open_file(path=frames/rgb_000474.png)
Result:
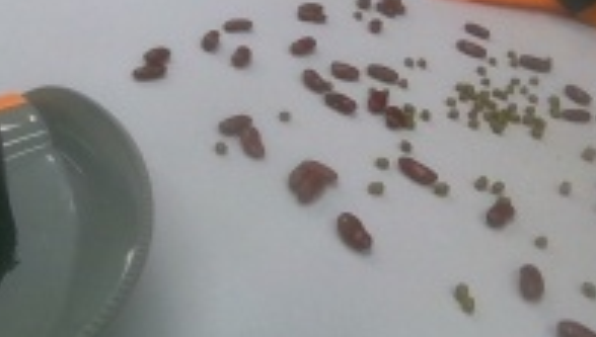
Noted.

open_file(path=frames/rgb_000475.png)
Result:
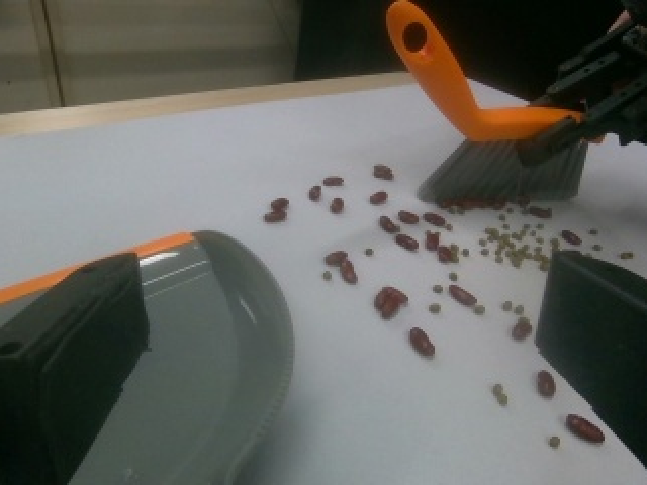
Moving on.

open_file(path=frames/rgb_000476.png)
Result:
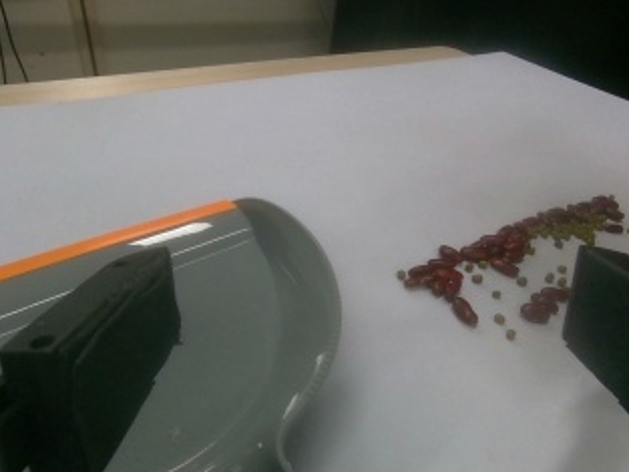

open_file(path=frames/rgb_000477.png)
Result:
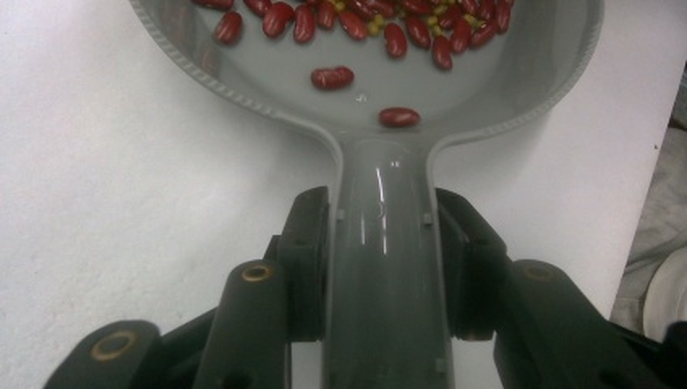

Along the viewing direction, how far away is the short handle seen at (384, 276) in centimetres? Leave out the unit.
7.7

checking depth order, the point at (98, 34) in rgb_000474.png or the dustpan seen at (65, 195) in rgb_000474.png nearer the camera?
dustpan seen at (65, 195) in rgb_000474.png

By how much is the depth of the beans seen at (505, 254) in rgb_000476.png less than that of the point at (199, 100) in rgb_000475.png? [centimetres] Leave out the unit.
24.2

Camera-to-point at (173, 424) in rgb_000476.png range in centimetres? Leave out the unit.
15.5

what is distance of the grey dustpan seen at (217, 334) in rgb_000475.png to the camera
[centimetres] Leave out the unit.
20.3

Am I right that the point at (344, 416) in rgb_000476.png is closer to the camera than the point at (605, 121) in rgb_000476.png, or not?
Yes.

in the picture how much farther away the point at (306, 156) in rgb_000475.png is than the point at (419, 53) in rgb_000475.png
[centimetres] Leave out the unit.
10.8

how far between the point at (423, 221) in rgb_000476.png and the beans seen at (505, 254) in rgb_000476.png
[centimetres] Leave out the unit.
5.2

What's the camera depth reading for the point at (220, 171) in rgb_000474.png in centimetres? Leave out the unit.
24.9

